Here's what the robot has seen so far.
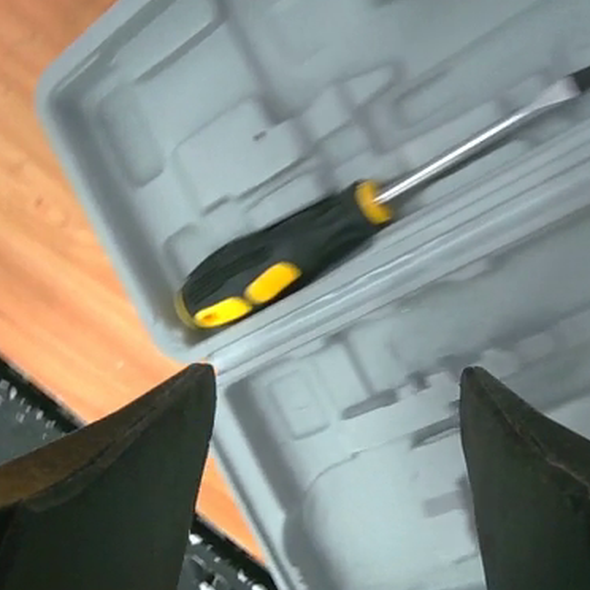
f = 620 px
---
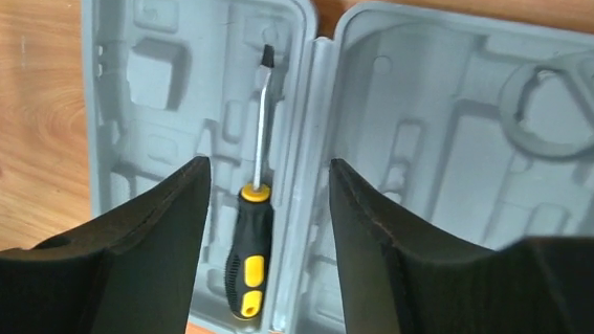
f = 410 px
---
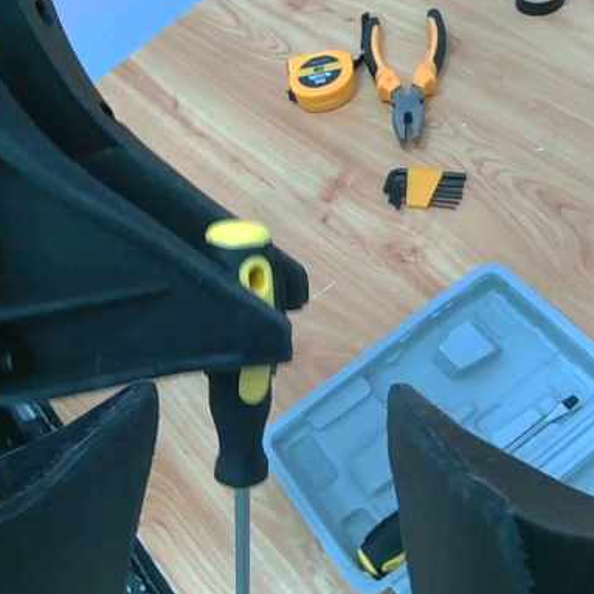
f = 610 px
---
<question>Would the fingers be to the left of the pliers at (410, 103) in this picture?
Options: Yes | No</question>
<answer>Yes</answer>
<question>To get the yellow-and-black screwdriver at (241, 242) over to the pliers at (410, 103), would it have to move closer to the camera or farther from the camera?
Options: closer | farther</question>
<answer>farther</answer>
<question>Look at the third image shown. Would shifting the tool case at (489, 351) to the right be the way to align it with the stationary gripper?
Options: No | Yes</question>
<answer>No</answer>
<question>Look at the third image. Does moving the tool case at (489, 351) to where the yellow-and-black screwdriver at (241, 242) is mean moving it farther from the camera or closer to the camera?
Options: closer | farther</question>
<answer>closer</answer>
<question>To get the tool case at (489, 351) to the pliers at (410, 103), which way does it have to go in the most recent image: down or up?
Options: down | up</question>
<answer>up</answer>
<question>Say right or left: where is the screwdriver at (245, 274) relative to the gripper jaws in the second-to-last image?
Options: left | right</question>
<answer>left</answer>
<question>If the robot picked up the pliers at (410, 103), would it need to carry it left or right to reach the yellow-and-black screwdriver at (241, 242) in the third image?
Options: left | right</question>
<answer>left</answer>
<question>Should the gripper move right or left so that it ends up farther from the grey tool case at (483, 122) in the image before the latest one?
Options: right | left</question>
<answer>left</answer>
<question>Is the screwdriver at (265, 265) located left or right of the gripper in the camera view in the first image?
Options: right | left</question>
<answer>left</answer>
